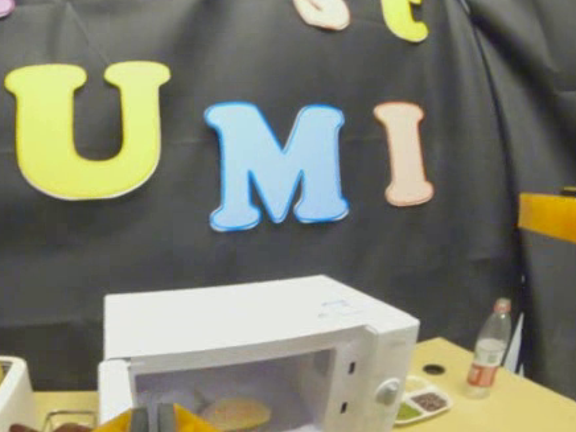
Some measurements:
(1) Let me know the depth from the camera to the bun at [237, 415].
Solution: around 60.5 cm
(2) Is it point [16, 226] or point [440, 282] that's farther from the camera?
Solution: point [440, 282]
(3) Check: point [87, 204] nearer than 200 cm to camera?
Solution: yes
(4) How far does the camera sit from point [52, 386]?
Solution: around 72.4 cm
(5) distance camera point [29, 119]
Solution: around 71.1 cm
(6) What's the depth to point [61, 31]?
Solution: around 73.5 cm
